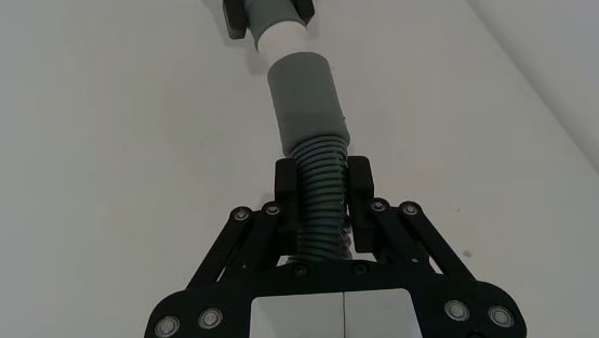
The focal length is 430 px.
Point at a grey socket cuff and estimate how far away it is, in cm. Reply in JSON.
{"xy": [300, 79], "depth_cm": 18.6}
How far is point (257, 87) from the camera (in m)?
0.347
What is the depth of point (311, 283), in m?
0.118
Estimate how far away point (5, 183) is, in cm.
28.5
